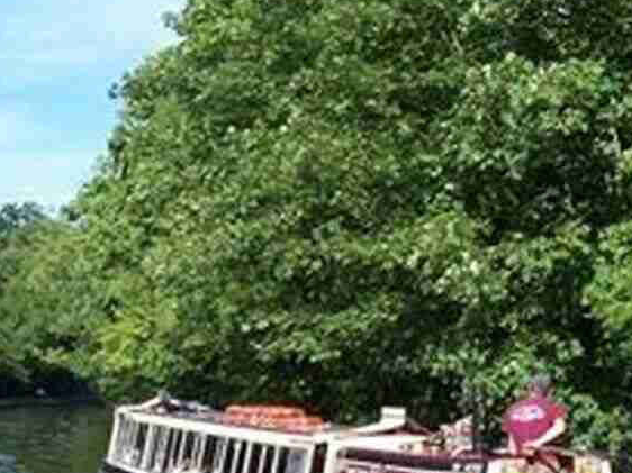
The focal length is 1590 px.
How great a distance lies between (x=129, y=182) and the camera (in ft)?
144

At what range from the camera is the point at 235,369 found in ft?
119

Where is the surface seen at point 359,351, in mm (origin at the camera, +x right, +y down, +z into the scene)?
(750, 1985, 27455)

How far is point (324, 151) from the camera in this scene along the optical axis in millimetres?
23999

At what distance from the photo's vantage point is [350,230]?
83.7 feet

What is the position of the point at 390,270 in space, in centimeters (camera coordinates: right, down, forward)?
(109, 49, 2307)

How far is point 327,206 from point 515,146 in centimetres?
523

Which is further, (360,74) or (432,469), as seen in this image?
(360,74)

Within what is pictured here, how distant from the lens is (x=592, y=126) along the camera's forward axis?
837 inches

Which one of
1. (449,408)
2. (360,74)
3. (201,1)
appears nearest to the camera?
(360,74)

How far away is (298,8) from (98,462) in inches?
819

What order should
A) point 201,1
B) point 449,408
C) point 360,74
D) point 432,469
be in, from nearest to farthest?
1. point 432,469
2. point 360,74
3. point 449,408
4. point 201,1

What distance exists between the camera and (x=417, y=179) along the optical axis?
23159mm

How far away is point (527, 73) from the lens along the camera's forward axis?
2037cm

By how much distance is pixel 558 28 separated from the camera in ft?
73.6

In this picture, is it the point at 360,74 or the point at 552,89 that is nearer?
the point at 552,89

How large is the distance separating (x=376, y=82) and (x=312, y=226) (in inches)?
135

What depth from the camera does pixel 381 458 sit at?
19.8 metres

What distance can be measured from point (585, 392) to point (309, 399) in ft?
45.0

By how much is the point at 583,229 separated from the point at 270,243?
7320mm

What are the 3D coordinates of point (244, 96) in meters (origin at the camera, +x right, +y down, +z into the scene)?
(-1.39, -2.73, 30.95)

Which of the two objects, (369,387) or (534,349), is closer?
(534,349)

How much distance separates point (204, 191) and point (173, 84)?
275 inches
